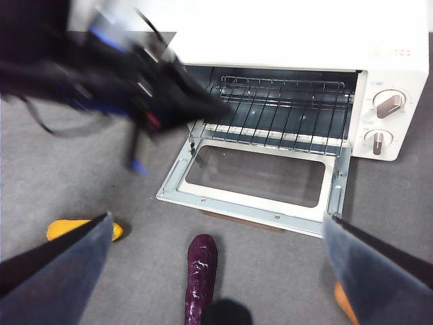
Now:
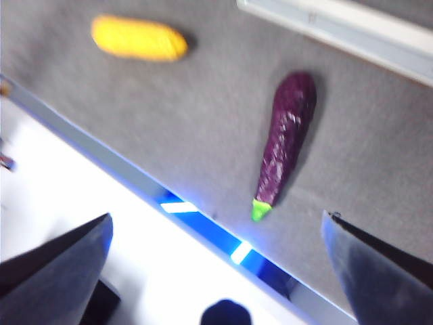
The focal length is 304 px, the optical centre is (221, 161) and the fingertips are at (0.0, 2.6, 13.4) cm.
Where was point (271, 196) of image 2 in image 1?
out of view
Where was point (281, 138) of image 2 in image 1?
[196, 282]
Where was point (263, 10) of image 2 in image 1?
[174, 198]
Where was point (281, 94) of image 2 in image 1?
[191, 250]
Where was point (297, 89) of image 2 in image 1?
[202, 245]
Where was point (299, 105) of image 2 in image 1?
[205, 255]
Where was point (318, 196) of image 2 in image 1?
out of view
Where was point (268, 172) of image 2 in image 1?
[190, 312]
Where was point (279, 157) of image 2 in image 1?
[196, 297]
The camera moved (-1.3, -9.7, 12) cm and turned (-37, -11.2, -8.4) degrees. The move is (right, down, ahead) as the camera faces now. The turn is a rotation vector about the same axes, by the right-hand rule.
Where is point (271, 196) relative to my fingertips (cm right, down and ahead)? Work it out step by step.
In image 1: out of view, so can't triangulate
Estimated depth ≈ 32.5 cm
Right of the camera = (x − centre x) × depth ÷ focal length = (271 − 221) × 32.5 ÷ 304 = 5.3 cm
Down from the camera = (y − centre y) × depth ÷ focal length = (196 − 161) × 32.5 ÷ 304 = 3.7 cm
Offset = (right, down, depth) − fingertips = (5.3, 3.7, 32.5) − (0.0, 2.6, 13.4) = (5.3, 1.1, 19.1) cm
If I closed now, would that point be between the fingertips? no
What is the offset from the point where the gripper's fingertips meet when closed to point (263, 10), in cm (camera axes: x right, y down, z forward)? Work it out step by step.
In image 1: (174, 198)
Lens distortion: small, but the shift is too small to rely on once the turn is undone
Estimated depth ≈ 32.0 cm
Right of the camera ≈ 4.3 cm
Down from the camera ≈ -15.8 cm
Offset = (right, down, depth) − fingertips = (4.3, -15.8, 32.0) − (0.0, 2.6, 13.4) = (4.3, -18.4, 18.6) cm
If I closed now, would that point be between the fingertips? no
